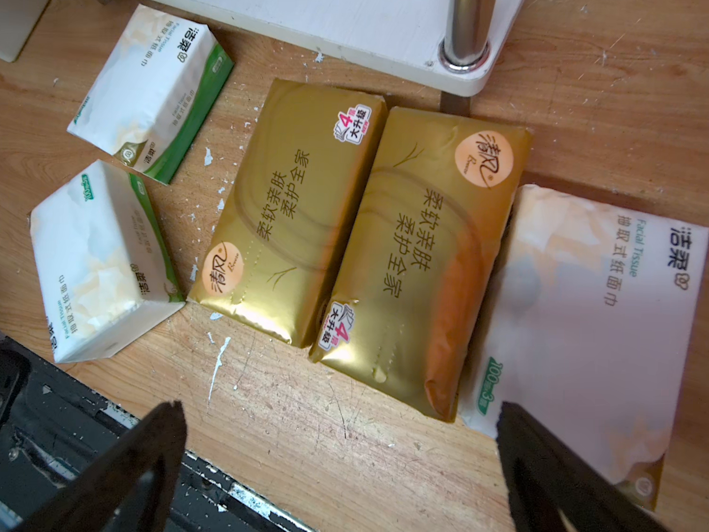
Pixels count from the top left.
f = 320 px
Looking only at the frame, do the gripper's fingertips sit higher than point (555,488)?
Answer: Yes.
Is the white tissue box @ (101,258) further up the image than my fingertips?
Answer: Yes.
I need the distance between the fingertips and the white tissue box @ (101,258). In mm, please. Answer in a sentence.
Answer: I estimate 251 millimetres.
